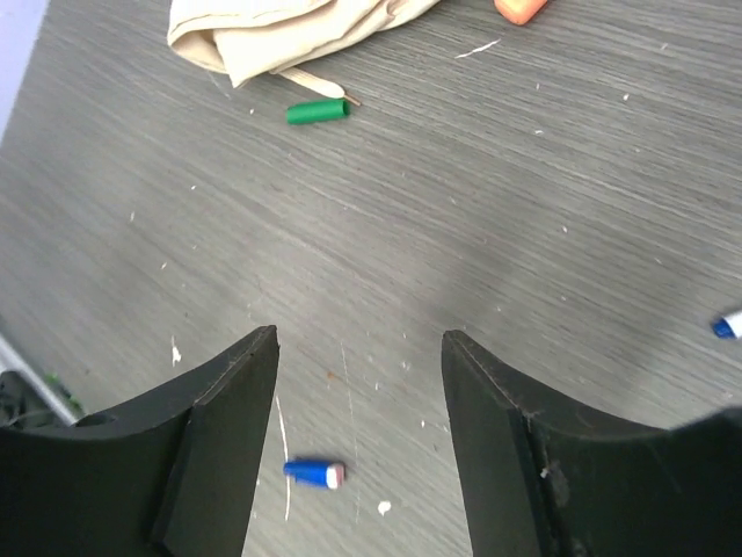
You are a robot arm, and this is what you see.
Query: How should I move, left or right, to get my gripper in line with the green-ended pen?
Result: left
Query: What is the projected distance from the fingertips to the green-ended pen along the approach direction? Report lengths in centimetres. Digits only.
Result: 18.8
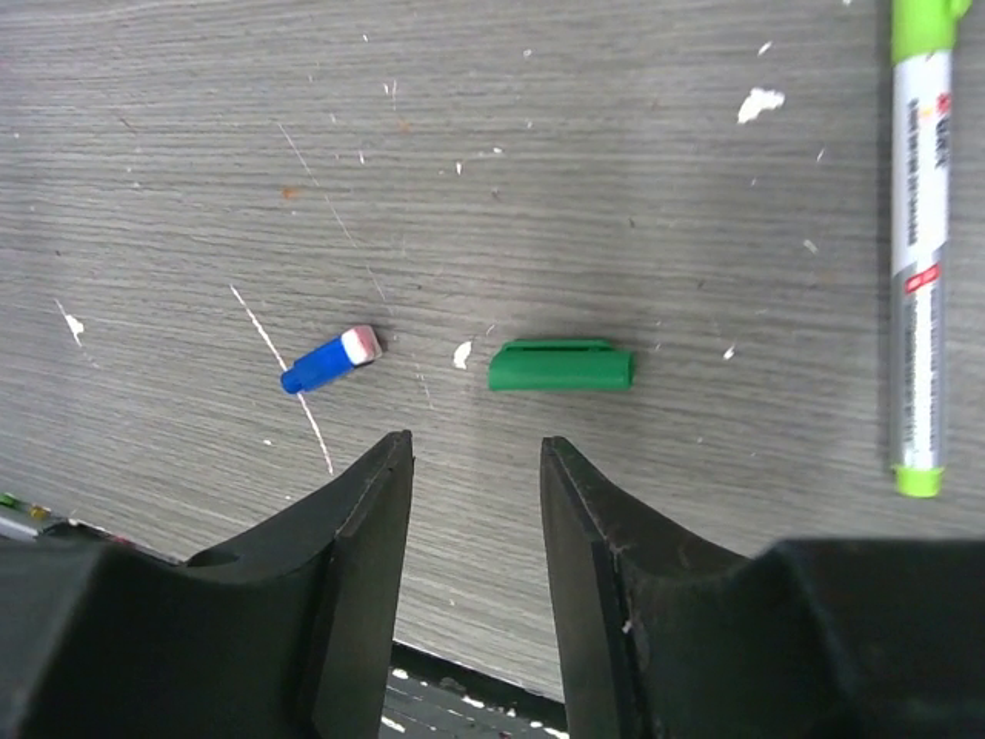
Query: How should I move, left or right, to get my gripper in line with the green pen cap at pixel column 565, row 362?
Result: right
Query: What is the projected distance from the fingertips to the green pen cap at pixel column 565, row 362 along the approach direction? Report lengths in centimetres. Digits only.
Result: 3.1
